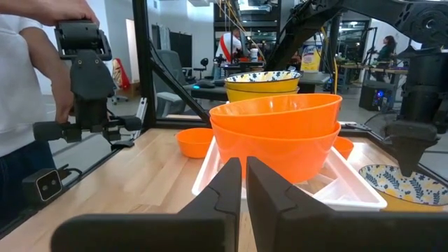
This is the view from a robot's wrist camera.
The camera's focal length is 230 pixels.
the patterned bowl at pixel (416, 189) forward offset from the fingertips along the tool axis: 0.232 metres.
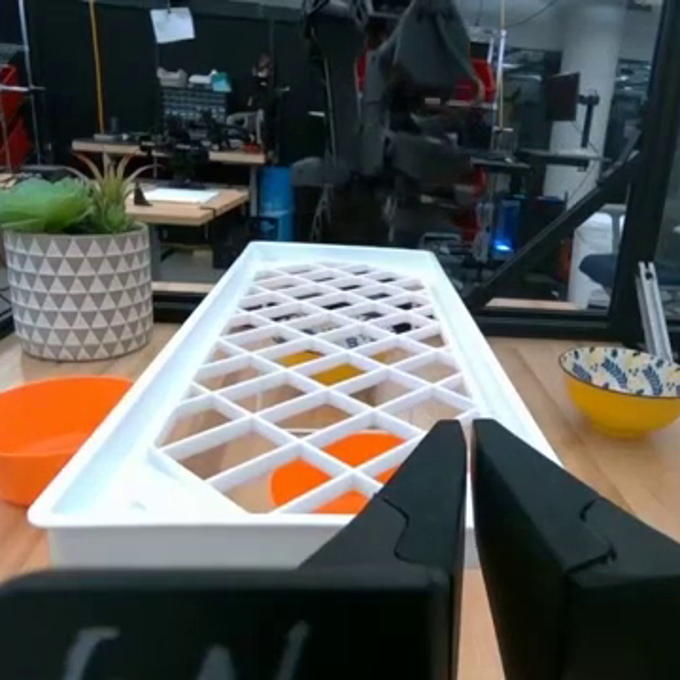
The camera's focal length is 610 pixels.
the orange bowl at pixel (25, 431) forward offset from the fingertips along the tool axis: 0.286 metres.
